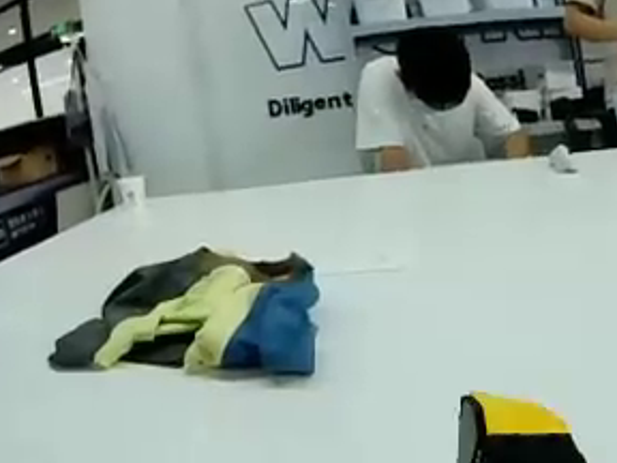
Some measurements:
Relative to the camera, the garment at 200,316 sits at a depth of 41.6 centimeters.
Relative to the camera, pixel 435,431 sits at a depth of 27.8 centimeters.
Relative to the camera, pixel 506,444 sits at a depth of 8.5 centimeters.
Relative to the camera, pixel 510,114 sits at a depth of 131.5 centimeters.
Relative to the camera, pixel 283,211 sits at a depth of 92.2 centimeters.
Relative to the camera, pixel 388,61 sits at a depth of 128.1 centimeters.
